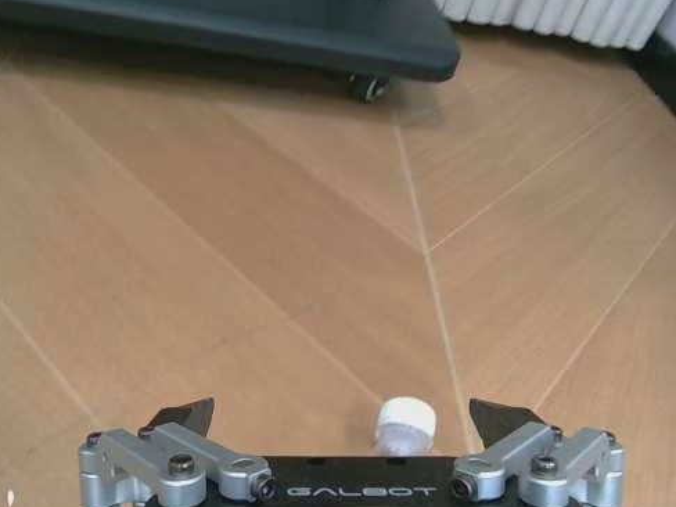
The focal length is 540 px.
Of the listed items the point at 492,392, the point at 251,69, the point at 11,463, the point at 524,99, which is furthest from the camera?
the point at 524,99

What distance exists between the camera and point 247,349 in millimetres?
370

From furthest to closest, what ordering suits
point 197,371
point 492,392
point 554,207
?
point 554,207
point 492,392
point 197,371

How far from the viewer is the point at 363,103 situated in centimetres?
65.2

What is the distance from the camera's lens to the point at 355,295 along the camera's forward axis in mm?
428

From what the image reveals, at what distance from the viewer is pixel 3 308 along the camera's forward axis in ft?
1.166

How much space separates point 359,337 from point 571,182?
360 millimetres

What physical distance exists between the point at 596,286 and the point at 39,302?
1.509ft

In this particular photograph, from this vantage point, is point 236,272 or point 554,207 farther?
point 554,207

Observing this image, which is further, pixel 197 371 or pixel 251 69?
pixel 251 69

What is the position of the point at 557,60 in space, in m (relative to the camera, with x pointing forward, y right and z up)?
(0.859, 0.336, 0.295)

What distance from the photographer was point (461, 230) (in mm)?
516

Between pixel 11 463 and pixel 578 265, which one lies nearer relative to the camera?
pixel 11 463

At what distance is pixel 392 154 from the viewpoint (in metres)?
0.588

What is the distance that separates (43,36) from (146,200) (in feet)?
0.991

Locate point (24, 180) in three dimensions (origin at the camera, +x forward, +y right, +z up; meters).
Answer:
(0.449, -0.265, 0.061)

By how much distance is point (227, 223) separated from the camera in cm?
46.0

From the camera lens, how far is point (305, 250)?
45.5cm

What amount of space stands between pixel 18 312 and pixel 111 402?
9.8 centimetres

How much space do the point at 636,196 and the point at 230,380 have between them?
517 mm

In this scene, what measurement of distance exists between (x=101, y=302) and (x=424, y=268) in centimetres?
25.9

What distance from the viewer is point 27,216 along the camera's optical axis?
0.421m

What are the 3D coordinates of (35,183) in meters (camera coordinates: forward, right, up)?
(0.449, -0.255, 0.059)
